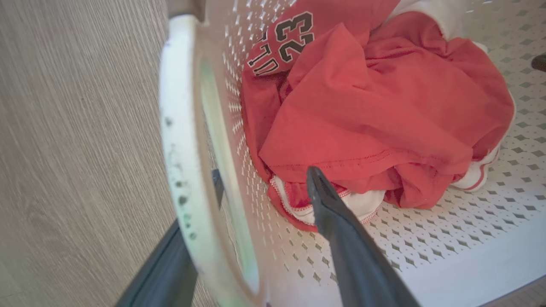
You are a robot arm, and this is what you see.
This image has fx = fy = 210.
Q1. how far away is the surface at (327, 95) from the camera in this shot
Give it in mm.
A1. 136 millimeters.

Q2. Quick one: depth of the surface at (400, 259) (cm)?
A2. 15.5 centimeters.

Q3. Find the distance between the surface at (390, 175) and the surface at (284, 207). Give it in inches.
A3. 3.9 inches.

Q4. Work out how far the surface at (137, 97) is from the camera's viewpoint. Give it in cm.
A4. 20.7 centimeters.

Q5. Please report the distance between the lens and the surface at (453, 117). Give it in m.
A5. 0.169 meters.

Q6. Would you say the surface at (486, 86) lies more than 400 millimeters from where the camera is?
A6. No.

